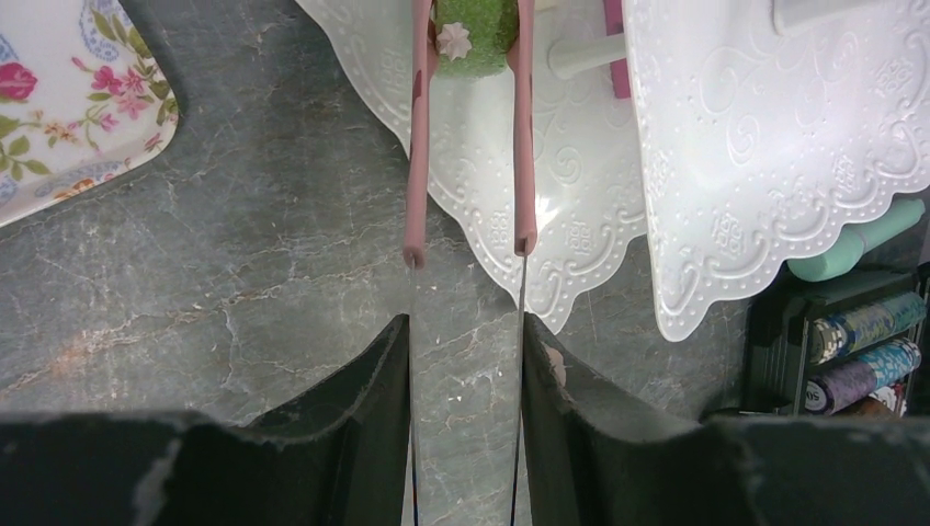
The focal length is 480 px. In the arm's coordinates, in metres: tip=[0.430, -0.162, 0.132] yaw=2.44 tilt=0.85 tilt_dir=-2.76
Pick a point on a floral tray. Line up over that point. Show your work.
Floral tray: at (88, 103)
Where the gripper would land: (363, 269)
Offset right in the picture ≈ -0.108 m
Offset up in the picture ≈ 0.076 m
Picture right, in the arm's axes = (cos(yaw), sin(yaw)) = (cos(2.44), sin(2.44)) = (-0.764, 0.645)
Picture up, in the arm's axes = (-sin(yaw), cos(yaw)) = (-0.645, -0.764)
Move = offset right * picture right + offset up * picture up = -0.108 * (-0.764, 0.645) + 0.076 * (-0.645, -0.764) = (0.033, -0.128) m
Goal = tip + move = (0.430, -0.162) + (0.033, -0.128) = (0.463, -0.290) m
Length of the move = sqrt(0.033^2 + (-0.128)^2) = 0.132 m
Already lined up (within 0.02 m)? 0.132 >= 0.02, so no
